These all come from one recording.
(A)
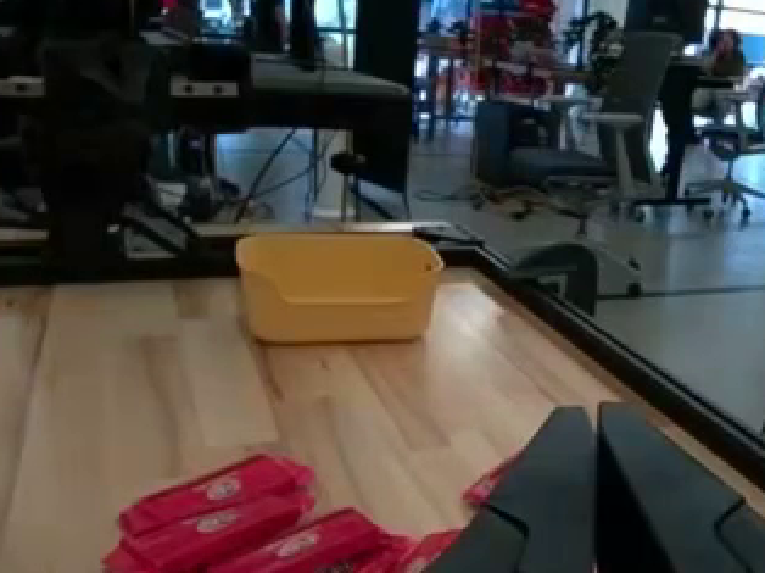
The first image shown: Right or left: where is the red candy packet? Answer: left
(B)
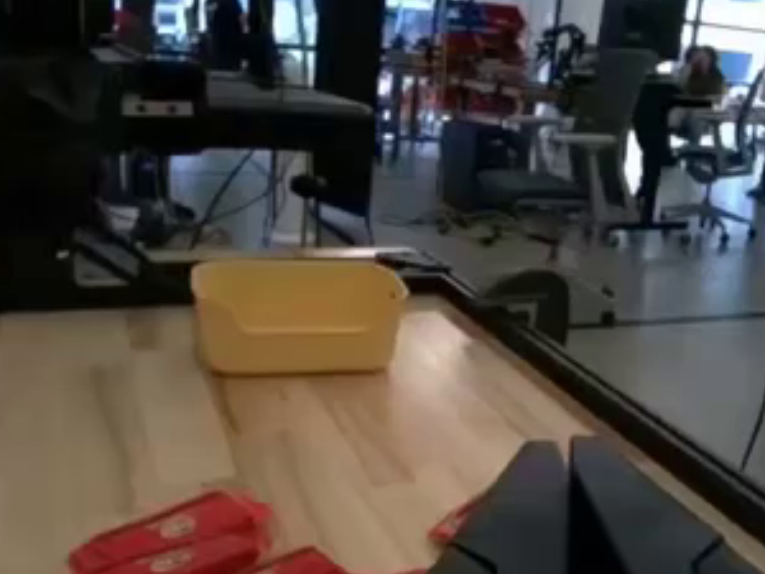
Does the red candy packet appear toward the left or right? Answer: left
